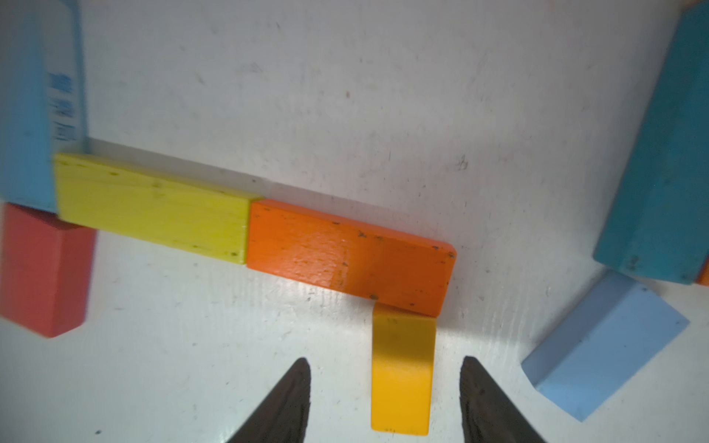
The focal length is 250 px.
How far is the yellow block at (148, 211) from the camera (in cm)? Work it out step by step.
True size ≈ 2.8 cm
Edges: (141, 240), (157, 176)
Apparent size = √((157 - 141)² + (240 - 176)²) = 66 px
Depth = focal length · true size / apparent size = 250 · 2.8 / 66 = 10.6 cm
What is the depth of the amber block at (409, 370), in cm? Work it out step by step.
True size ≈ 2.7 cm
Edges: (371, 367), (433, 372)
Apparent size = √((433 - 371)² + (372 - 367)²) = 62 px
Depth = focal length · true size / apparent size = 250 · 2.7 / 62 = 10.9 cm
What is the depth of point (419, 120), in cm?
10.0
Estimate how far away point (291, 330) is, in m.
0.127
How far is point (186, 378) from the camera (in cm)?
13.7
